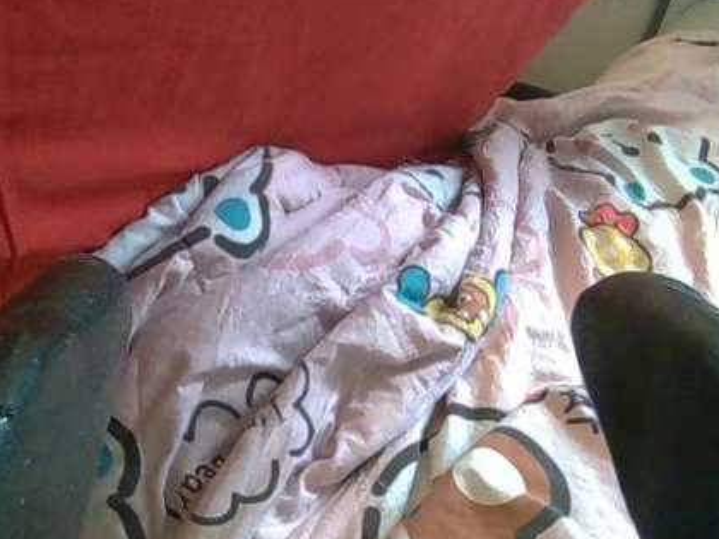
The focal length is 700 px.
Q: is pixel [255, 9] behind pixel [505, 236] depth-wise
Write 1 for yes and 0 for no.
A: 0
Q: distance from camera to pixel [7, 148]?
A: Approx. 31 centimeters.
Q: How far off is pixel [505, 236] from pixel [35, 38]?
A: Approx. 45 centimeters.
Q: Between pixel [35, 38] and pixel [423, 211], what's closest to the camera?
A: Pixel [35, 38].
